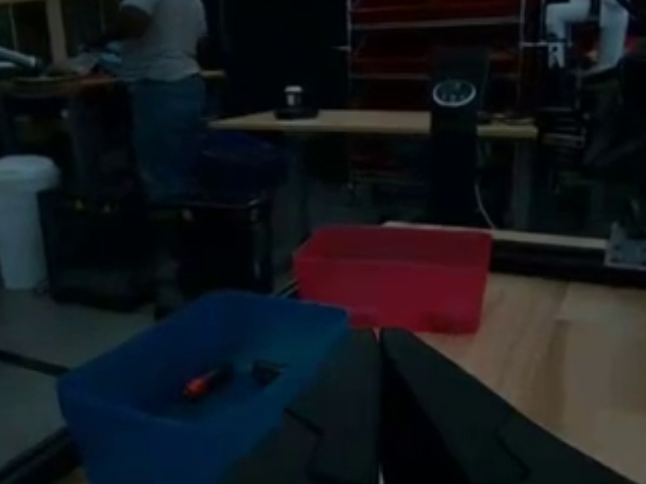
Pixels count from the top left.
> i need the depth for the spot at pixel x=126, y=436
Measure in cm. Reply in plain English.
Estimated at 37 cm.
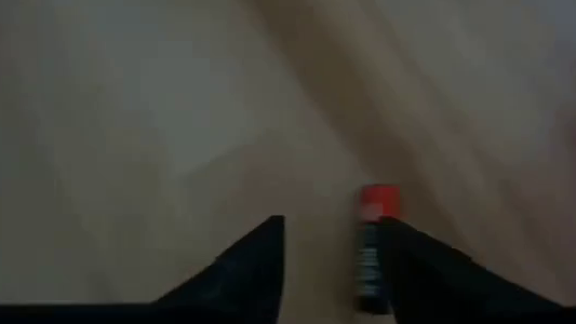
> i need the depth for the spot at pixel x=419, y=64
Measure in cm. Reply in plain English.
Estimated at 15 cm.
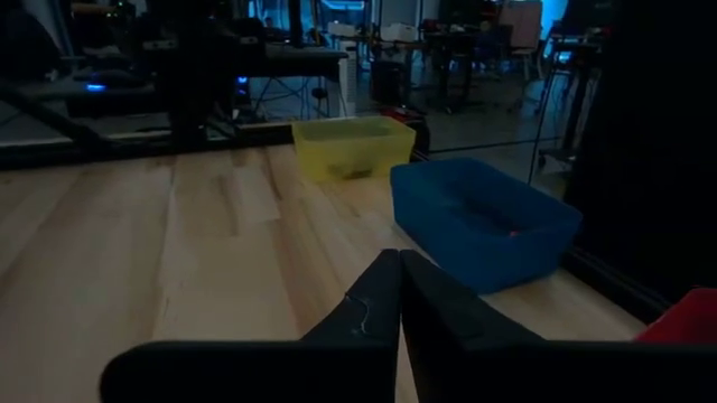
> i need the depth for the spot at pixel x=449, y=149
Measure in cm. Reply in plain English.
Estimated at 323 cm.
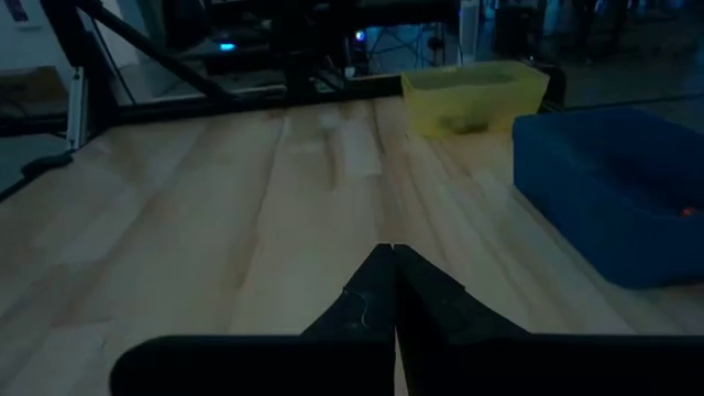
> i need the depth for the spot at pixel x=248, y=162
Measure in cm. Reply in plain English.
Estimated at 47 cm.
